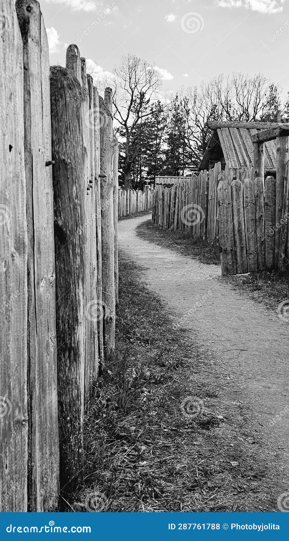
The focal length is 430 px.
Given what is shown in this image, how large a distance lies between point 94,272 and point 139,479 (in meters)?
1.49

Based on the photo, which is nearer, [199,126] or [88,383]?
[88,383]

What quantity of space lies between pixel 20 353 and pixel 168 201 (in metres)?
16.4

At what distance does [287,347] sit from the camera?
14.3ft

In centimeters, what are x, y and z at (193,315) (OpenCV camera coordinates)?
(63, 58, 544)

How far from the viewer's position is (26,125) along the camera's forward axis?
1.68 meters

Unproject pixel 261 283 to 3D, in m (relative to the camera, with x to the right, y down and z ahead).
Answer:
(1.88, 0.20, 6.86)

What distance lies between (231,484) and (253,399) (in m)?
1.06

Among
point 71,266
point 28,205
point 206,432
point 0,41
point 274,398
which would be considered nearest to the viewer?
point 0,41

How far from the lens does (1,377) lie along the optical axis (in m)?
1.53

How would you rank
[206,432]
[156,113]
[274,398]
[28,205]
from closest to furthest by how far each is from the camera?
[28,205] < [206,432] < [274,398] < [156,113]

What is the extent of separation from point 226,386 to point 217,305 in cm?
255

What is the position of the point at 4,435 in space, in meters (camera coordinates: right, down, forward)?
(-0.51, 0.60, 1.54)

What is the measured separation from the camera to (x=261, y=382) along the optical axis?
3.55 m

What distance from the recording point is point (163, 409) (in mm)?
3012

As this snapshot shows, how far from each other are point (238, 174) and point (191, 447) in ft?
19.6

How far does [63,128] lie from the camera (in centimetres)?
198

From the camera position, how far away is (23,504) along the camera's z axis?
1.68 m

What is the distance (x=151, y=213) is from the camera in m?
30.9

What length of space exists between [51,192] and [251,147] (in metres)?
13.9

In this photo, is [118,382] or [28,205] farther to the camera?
[118,382]

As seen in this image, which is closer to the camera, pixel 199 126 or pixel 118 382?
pixel 118 382

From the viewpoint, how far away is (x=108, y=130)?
3730 millimetres
